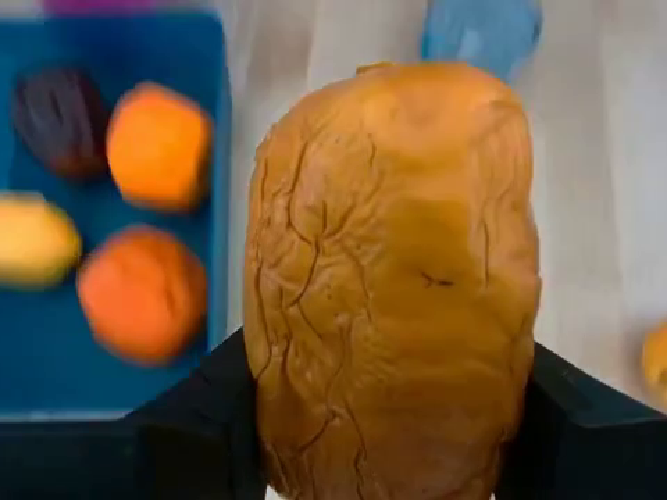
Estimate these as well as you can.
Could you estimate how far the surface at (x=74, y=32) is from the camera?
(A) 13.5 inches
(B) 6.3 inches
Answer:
(A)
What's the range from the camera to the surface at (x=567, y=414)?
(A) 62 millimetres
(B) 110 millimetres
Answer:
(A)
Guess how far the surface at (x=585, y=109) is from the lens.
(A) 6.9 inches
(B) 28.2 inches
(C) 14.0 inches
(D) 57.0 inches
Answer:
(C)
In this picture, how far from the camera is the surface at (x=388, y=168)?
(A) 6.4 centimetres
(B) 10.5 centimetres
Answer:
(A)
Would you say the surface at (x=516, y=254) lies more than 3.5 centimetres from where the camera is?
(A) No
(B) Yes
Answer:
(B)
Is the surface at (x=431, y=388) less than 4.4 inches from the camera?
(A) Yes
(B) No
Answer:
(A)
